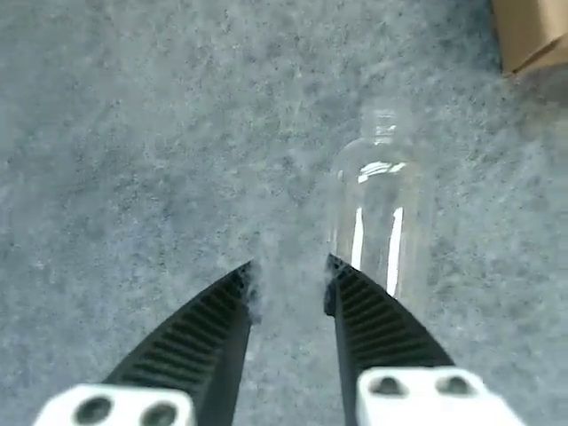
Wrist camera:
**From this vantage point, how far off is the cardboard box at column 532, row 32?**
Close to 0.13 m.

**From this vantage point, how far off is point column 65, row 144?**
Close to 0.21 m.

**From this vantage point, how far off is the uncapped bottle at column 382, row 213?**
Close to 0.18 m.

